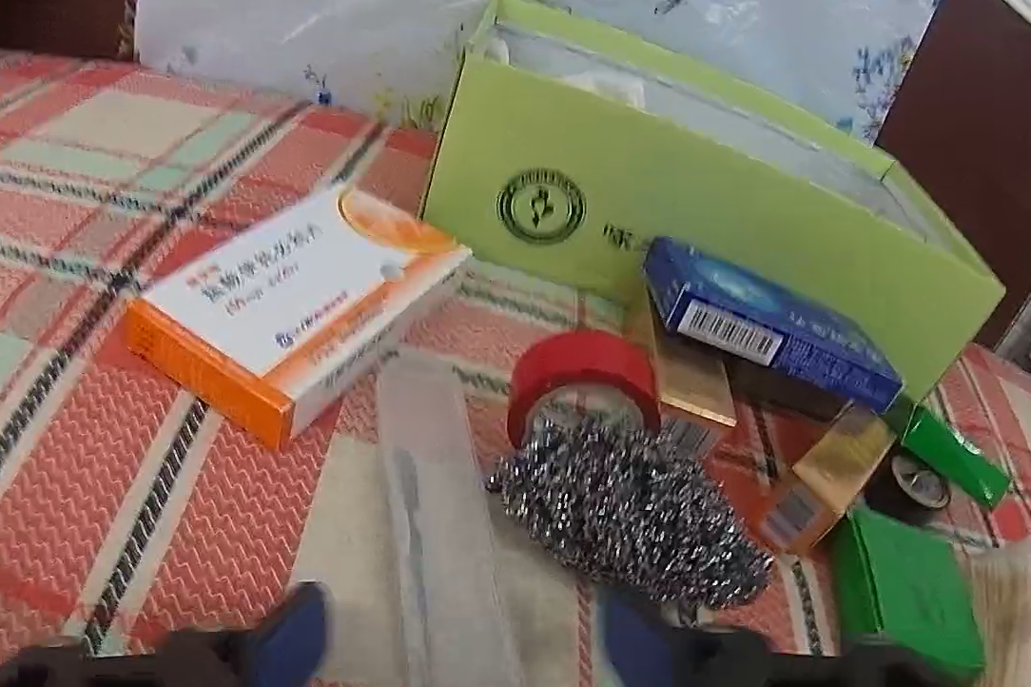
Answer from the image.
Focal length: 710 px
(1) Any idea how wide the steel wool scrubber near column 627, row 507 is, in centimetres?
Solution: Approx. 4.3 cm
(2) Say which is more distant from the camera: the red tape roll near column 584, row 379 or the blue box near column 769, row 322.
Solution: The blue box
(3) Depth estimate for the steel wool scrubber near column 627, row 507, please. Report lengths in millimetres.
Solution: Approx. 177 mm
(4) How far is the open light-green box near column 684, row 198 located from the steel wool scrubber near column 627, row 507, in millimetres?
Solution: Approx. 150 mm
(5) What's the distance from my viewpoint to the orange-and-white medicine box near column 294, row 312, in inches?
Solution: Approx. 8.4 in
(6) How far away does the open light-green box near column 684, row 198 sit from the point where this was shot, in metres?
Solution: Approx. 0.265 m
